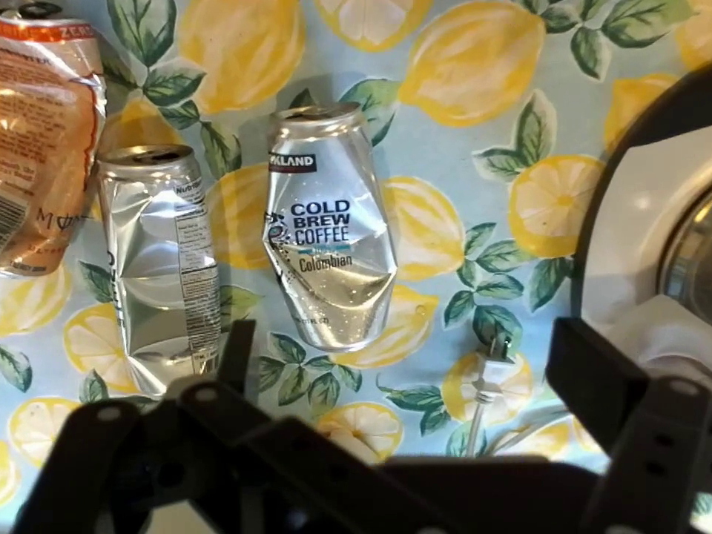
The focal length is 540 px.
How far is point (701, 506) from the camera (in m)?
0.52
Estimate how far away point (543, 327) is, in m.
0.42
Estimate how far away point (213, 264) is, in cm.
33.7
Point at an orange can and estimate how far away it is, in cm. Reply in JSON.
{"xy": [28, 141], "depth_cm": 30.8}
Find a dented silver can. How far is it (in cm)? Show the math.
Position in the image: (331, 230)
Edge pixels: (263, 243), (384, 215)
Size in pixels = sqrt((384 - 263)**2 + (243 - 215)**2) = 124 px
Actual size ~ 7.5 cm
Distance = focal length * actual size / size in pixels = 540 * 7.5 / 124 = 32.7 cm
